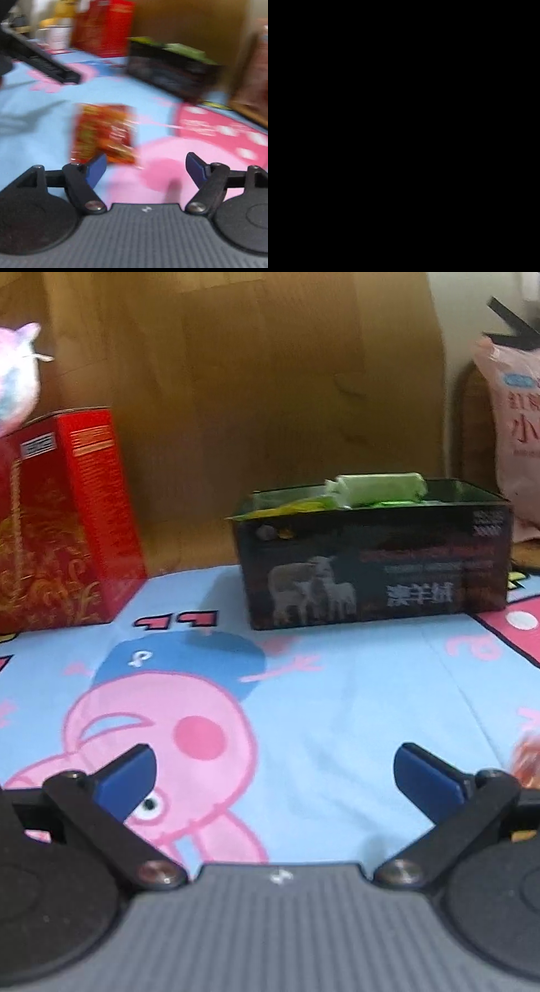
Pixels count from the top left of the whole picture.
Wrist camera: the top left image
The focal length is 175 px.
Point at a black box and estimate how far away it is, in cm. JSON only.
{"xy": [173, 73], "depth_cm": 33.1}
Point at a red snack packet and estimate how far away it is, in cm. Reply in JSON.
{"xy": [103, 132], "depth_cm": 15.7}
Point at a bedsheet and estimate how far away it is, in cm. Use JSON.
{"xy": [21, 132], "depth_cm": 16.8}
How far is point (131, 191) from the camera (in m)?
0.141
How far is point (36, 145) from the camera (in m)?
0.160
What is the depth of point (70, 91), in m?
0.275
